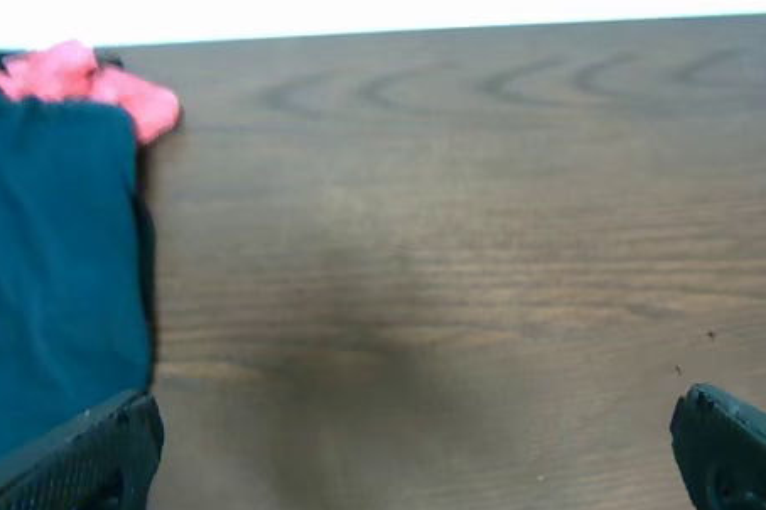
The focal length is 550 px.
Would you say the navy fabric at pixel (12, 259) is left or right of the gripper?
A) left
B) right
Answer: A)
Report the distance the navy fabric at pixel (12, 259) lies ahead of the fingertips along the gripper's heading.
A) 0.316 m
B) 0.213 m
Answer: B)
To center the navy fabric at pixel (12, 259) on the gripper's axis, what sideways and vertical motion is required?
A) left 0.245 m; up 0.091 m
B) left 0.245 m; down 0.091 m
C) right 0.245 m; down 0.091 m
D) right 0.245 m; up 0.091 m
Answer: B)
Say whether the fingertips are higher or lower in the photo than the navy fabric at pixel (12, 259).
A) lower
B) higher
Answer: A)
